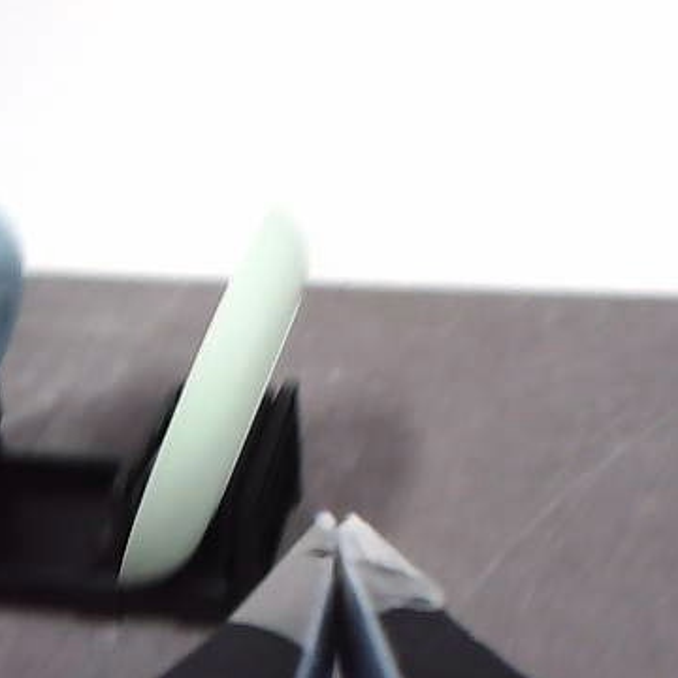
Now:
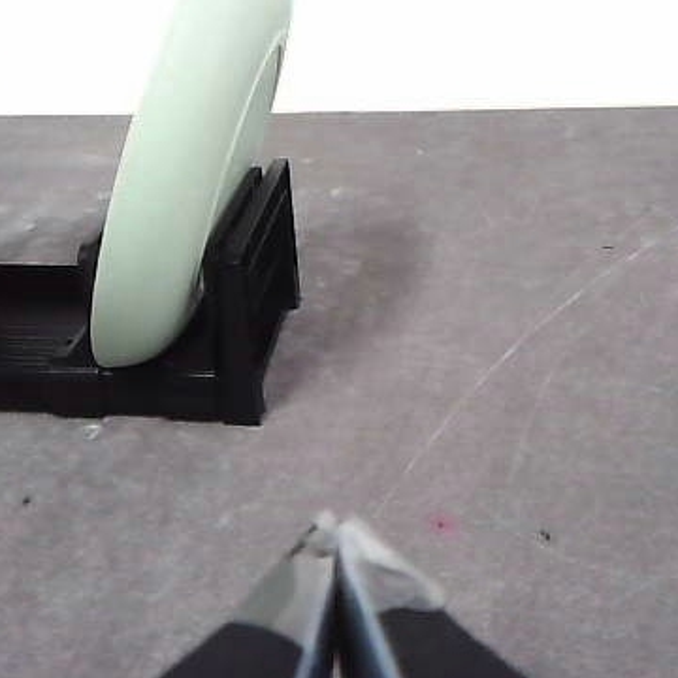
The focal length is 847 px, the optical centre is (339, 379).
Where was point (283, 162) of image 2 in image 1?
[293, 382]
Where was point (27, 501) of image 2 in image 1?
out of view
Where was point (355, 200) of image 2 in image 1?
[353, 386]
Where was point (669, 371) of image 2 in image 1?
[636, 593]
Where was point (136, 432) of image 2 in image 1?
[152, 644]
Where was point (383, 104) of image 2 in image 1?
[379, 279]
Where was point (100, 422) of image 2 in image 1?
[119, 629]
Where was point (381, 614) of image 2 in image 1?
on the gripper
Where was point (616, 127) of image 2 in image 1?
[592, 315]
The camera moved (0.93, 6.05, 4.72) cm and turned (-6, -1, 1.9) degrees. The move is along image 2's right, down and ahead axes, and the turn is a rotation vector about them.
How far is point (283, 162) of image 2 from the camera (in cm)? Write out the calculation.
In image 1: (293, 382)
Lens distortion: small
With the camera's turn undone = (293, 382) rotated by (6, 1, -1.9) degrees = (306, 294)
Disparity in y = 294 − 162 = 132 px
Pixels from centre = 294 − 379 = -85 px
Depth = (focal length × move down − pixels from centre × move ahead) ÷ disparity = (847 × 6.05 − (-85) × 4.72) ÷ 132 = (5124.35 − (-401.2)) ÷ 132 = 5525.55 ÷ 132 = 41.9 cm
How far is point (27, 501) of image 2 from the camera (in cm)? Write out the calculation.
In image 1: out of view, so can't triangulate
Estimated depth ≈ 33.0 cm
